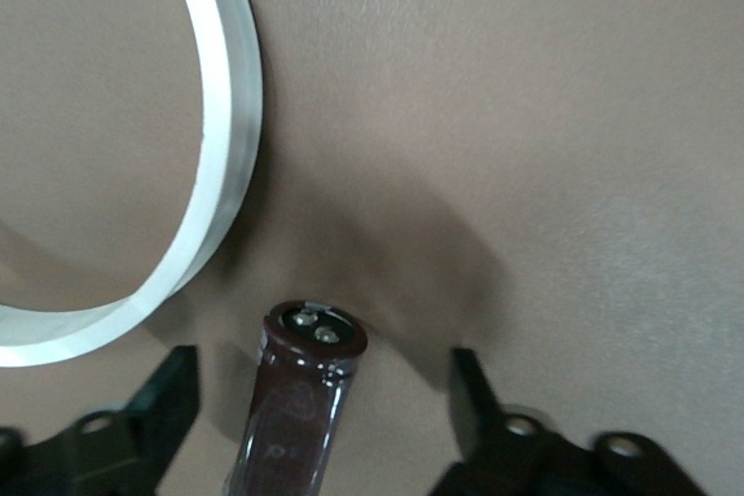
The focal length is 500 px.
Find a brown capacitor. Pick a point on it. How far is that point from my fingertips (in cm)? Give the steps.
Where the fingertips would meet: at (323, 381), depth ≈ 16.4 cm
Brown capacitor: at (300, 395), depth ≈ 13.0 cm
Forward = object depth - fingertip depth = 13.0 - 16.4 = -3.4 cm
Right of the fingertips ≈ -0.4 cm
Down from the fingertips ≈ -0.9 cm
Distance = √(forward² + right² + down²) = √((-3.4)² + (-0.4)² + (-0.9)²) = 3.5 cm
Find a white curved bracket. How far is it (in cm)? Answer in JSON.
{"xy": [203, 201], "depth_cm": 12.7}
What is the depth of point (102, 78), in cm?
15.1
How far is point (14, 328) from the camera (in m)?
0.158
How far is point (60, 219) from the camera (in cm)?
16.2
